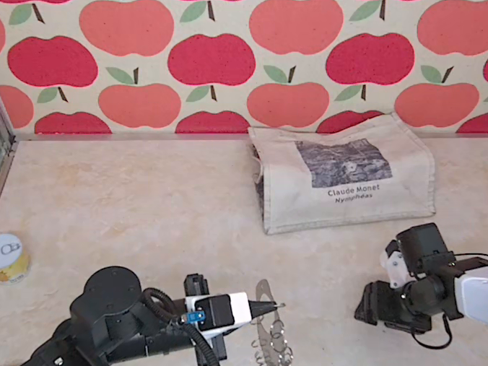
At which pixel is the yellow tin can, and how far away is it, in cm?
(5, 255), 97.1 cm
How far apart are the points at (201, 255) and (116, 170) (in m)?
0.294
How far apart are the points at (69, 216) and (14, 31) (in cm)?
39.4
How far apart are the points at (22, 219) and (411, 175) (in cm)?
80.7
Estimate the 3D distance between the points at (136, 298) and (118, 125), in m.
0.821
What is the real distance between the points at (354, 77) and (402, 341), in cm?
57.4
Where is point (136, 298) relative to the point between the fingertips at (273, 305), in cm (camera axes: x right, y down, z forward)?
-14.4, -3.3, -11.6
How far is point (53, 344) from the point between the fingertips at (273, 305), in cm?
25.2
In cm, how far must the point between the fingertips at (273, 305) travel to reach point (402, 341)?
39.8
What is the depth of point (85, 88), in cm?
118.2
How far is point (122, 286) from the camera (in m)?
0.529
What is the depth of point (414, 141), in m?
1.138
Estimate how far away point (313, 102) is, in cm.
121.2
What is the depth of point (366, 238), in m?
1.063
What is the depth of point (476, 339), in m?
0.920
